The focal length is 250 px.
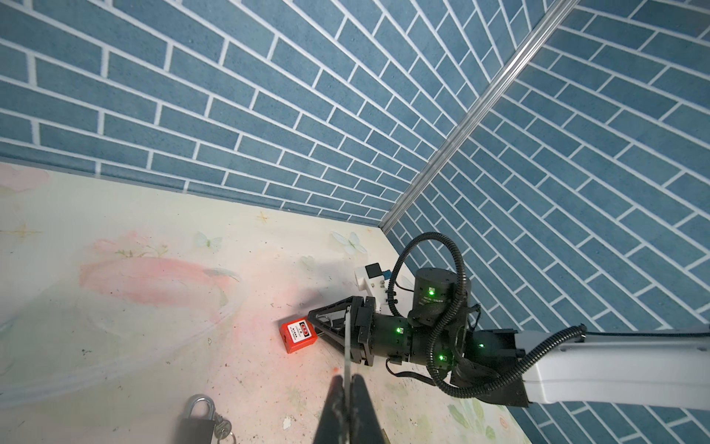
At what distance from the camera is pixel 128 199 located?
39.1cm

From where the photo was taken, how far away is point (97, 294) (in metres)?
0.287

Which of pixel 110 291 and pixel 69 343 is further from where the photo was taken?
pixel 110 291

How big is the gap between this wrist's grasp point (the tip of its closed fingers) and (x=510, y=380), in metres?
0.266

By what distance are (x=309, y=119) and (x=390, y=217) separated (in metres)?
0.484

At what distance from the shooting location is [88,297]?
280mm

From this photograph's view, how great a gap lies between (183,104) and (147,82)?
0.157 ft

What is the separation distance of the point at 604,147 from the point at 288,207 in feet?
2.430

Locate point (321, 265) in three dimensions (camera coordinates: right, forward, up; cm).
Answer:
(-5.4, 55.2, -4.7)

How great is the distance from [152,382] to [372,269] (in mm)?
317

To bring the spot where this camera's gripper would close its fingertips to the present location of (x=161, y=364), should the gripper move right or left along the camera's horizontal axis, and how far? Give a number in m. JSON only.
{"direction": "left", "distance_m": 0.204}

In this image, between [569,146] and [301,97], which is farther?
[569,146]

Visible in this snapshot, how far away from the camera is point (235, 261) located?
429mm

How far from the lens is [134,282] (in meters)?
0.317

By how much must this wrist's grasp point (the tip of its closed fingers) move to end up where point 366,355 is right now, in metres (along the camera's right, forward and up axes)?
(0.031, 0.261, -0.098)

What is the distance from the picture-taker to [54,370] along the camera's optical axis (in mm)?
229

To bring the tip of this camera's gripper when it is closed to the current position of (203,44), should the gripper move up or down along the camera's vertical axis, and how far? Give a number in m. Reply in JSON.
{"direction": "up", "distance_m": 0.319}

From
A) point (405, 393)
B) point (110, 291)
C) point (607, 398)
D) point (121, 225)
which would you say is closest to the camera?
point (607, 398)

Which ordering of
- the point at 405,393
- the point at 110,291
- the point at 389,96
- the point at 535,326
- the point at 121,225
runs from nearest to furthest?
the point at 110,291 → the point at 121,225 → the point at 405,393 → the point at 389,96 → the point at 535,326

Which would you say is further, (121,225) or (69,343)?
(121,225)

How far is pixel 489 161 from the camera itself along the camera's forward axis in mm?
709

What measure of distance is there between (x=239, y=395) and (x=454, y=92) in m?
0.765

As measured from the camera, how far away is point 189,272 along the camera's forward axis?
0.369 meters

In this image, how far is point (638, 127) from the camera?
1.686ft

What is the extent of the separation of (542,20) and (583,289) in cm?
61.7

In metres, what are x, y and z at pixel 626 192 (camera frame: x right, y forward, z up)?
(0.588, 0.520, 0.100)

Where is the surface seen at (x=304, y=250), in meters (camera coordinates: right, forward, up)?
(-0.092, 0.555, -0.018)
